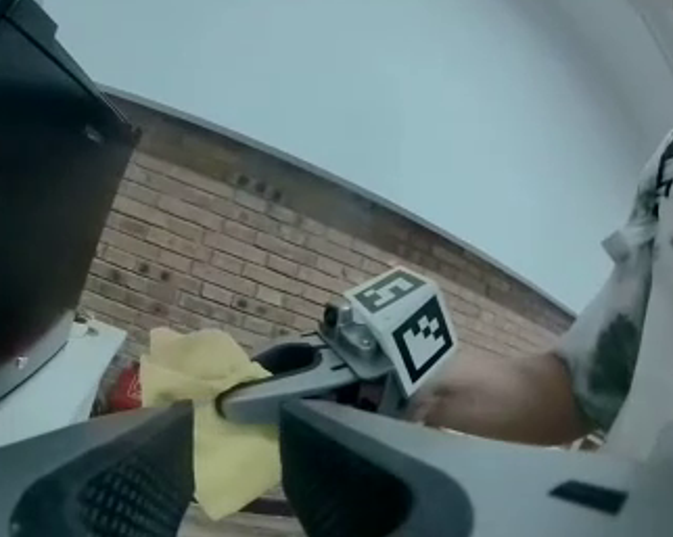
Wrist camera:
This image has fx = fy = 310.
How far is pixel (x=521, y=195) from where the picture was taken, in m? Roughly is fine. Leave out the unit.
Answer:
1.48
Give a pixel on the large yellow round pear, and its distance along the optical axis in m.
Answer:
Can't see any large yellow round pear
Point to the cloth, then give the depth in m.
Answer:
(x=193, y=385), 0.19 m
